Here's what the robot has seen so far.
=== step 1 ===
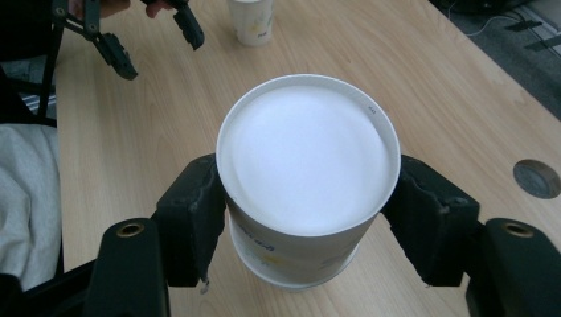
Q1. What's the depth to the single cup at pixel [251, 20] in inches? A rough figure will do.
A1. 15 inches.

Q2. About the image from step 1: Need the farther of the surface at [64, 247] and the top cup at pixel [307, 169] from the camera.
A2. Farther: the surface at [64, 247]

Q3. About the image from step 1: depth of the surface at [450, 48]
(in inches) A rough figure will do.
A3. Looks like 17 inches.

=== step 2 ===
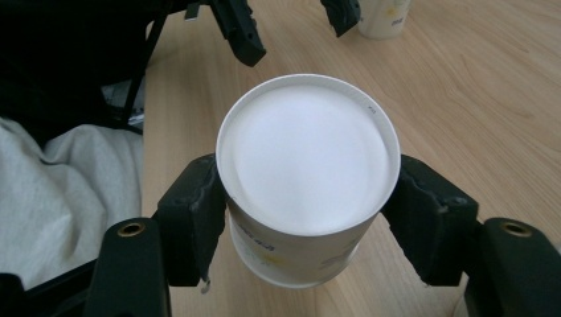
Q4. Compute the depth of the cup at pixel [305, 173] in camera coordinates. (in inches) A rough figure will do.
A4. Looks like 3 inches.

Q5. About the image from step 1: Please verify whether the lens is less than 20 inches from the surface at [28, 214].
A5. yes

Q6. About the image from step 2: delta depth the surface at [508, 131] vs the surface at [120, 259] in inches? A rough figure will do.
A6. Estimated 7 inches.

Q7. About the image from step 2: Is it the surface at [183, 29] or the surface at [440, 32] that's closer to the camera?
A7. Looks like the surface at [440, 32].

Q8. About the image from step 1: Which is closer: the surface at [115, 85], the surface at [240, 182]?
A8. The surface at [240, 182] is closer to the camera.

